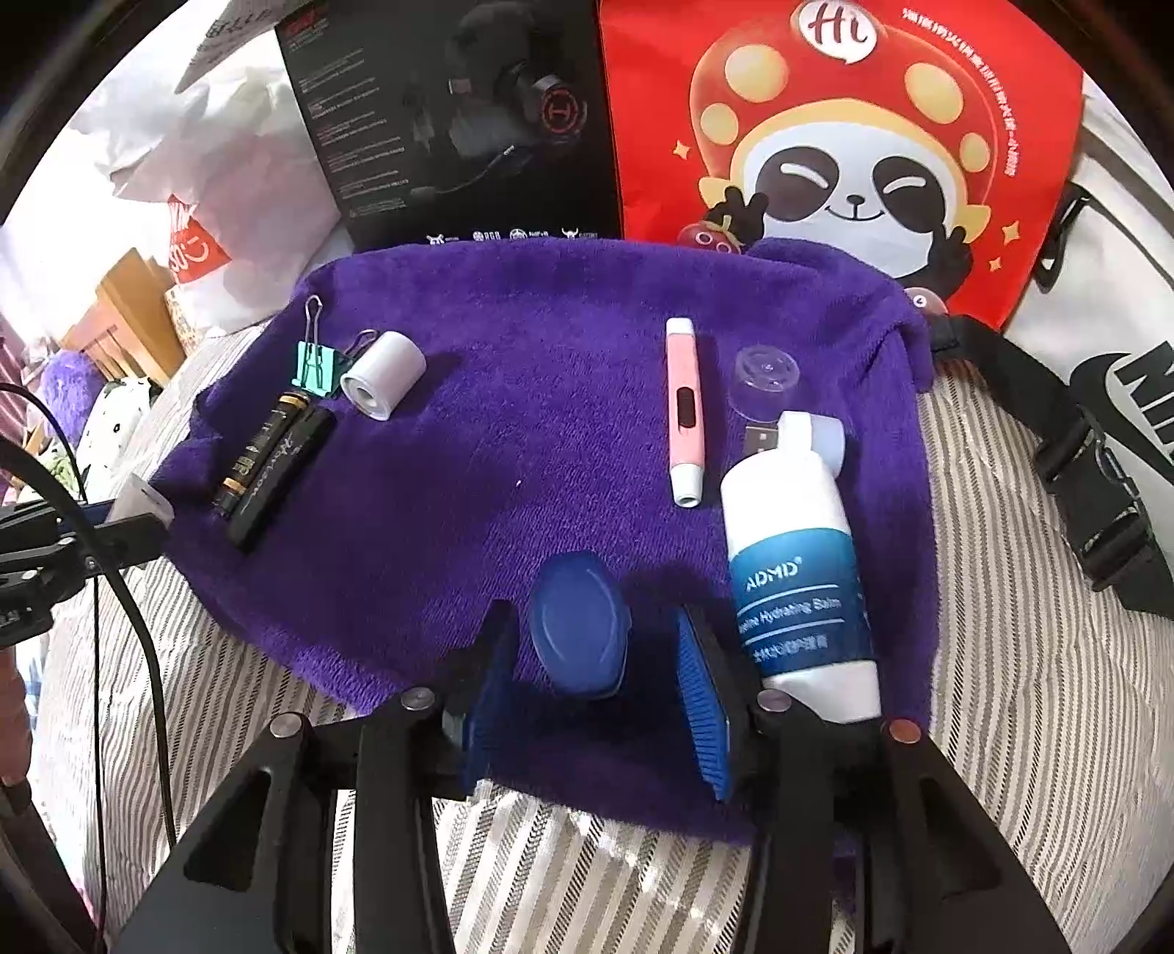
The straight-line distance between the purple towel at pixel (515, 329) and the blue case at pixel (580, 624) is 16.2 centimeters.
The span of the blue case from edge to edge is 2.4 centimeters.
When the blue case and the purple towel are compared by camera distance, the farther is the purple towel.
